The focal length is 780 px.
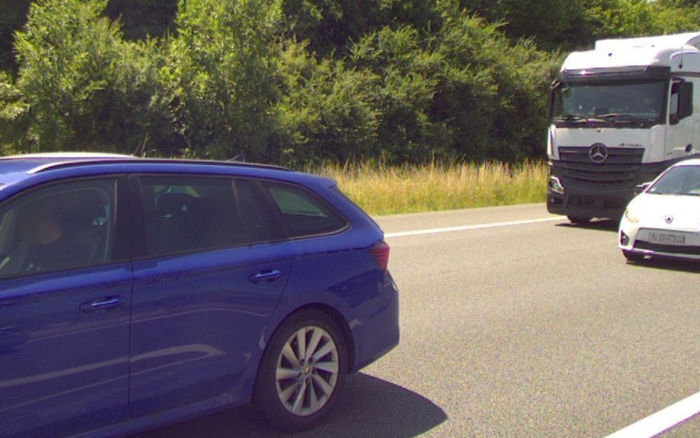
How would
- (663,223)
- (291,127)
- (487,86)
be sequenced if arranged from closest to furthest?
(663,223), (291,127), (487,86)

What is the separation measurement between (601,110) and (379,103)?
10.4 metres

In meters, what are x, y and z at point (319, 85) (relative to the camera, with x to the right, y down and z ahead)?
(-0.96, -3.97, 23.95)

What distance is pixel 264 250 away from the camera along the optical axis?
4.12 metres

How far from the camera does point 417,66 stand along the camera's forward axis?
28.2 meters

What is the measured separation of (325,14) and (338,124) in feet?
23.6

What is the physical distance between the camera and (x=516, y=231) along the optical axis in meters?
15.5

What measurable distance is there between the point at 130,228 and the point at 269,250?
80 centimetres

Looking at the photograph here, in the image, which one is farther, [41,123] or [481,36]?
[481,36]

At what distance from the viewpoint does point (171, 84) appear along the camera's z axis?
69.2 ft

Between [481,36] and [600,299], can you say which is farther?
[481,36]

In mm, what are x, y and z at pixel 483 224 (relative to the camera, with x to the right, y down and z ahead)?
(2707, 72, 16866)

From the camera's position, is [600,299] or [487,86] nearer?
[600,299]

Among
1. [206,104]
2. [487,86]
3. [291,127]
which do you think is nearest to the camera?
[206,104]

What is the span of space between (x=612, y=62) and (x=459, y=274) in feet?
27.9

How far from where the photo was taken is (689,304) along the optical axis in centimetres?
845

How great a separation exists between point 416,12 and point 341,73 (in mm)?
6357

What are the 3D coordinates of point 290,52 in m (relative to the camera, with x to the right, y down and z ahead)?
(-1.93, -5.19, 24.76)

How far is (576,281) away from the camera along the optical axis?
984 centimetres

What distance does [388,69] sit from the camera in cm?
2694

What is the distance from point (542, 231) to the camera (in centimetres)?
1549

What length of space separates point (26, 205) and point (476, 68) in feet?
91.0

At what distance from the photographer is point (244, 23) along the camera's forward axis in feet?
68.3
